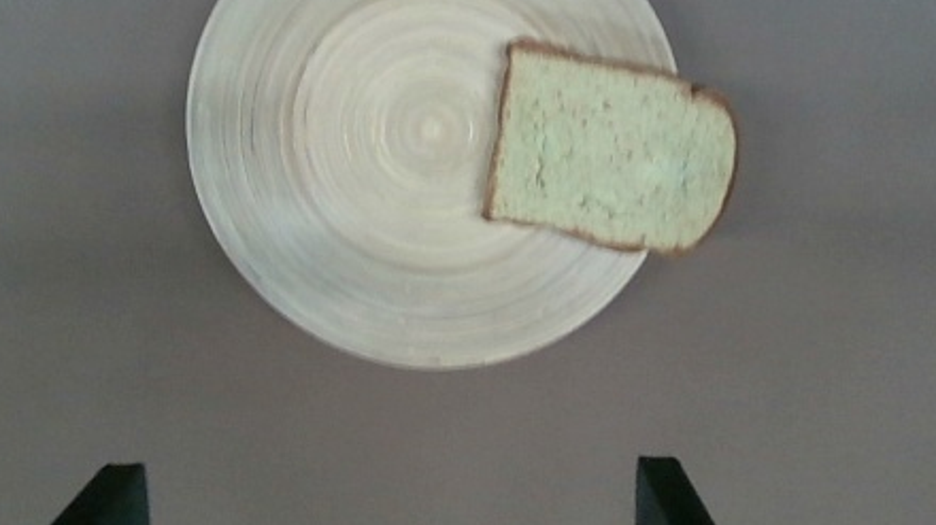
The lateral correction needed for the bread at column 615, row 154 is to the right.
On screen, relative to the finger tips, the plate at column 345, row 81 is higher.
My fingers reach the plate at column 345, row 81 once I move 56 mm to the left, 83 mm up and 369 mm forward.
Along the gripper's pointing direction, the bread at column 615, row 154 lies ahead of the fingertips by 325 mm.
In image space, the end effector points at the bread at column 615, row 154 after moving up.
